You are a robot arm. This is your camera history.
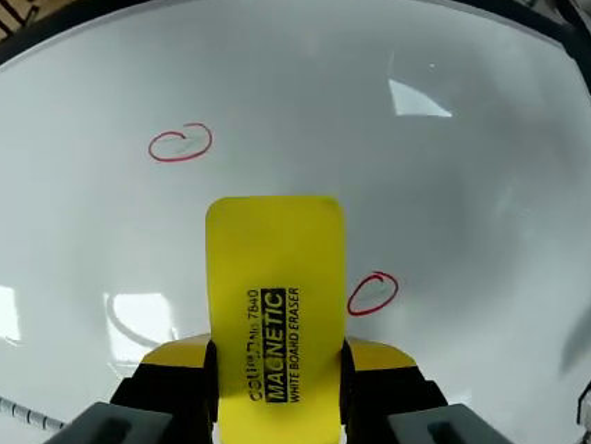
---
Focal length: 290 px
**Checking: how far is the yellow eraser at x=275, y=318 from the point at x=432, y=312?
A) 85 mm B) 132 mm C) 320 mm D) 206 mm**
B

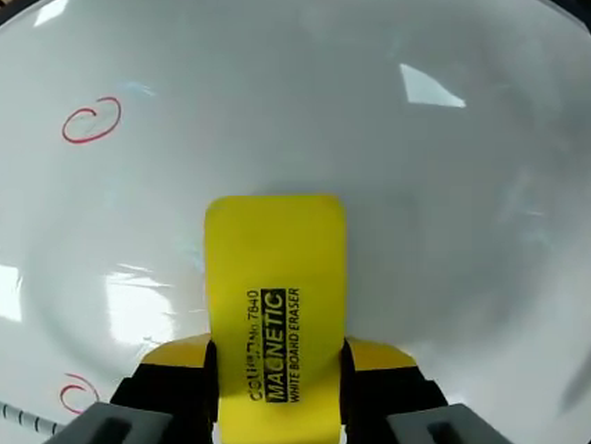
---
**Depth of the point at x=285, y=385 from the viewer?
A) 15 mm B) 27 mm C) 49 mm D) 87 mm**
D

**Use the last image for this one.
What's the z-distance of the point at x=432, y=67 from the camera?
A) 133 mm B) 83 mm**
A

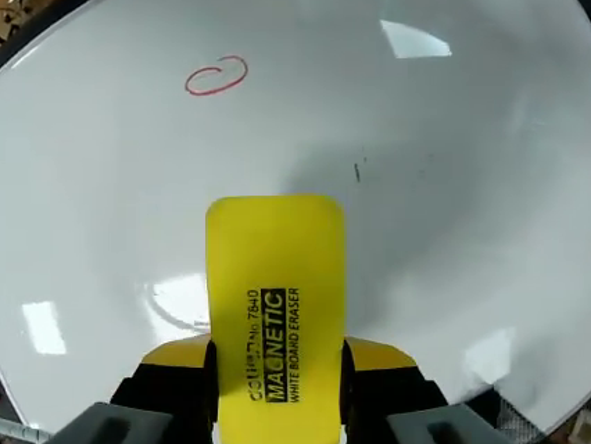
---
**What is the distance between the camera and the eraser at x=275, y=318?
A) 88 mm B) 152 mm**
A

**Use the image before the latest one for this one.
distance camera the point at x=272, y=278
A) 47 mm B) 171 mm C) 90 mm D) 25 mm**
C

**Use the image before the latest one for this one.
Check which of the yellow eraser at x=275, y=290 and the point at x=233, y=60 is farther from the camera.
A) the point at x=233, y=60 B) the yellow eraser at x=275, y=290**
A

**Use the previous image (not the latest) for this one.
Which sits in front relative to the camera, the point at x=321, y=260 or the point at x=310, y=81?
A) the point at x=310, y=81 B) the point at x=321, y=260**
B

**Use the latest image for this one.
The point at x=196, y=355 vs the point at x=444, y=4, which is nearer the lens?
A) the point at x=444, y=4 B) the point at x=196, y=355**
B

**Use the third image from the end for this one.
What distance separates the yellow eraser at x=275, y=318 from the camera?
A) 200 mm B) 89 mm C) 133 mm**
B

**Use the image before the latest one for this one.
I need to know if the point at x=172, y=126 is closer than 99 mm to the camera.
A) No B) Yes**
A

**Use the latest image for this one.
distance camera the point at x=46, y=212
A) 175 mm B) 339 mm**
A

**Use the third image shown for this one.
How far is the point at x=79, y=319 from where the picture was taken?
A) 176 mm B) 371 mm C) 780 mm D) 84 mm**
A

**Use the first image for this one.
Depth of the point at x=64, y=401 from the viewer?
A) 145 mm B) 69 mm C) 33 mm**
A

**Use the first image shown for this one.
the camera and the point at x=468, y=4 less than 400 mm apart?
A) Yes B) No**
A

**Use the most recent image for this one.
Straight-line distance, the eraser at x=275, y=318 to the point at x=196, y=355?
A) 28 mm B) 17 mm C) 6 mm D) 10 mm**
A

